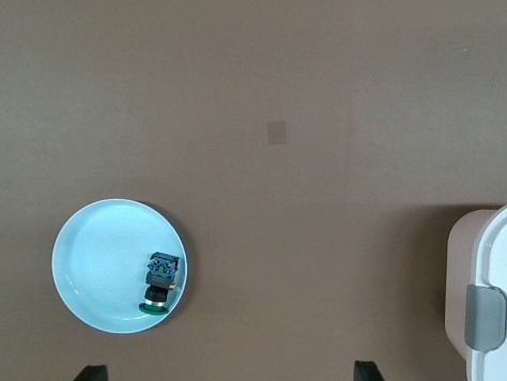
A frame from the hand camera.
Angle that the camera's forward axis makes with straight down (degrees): 4
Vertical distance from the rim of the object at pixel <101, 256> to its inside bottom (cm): 1.4
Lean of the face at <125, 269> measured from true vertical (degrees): 88
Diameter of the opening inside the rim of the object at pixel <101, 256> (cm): 17.2
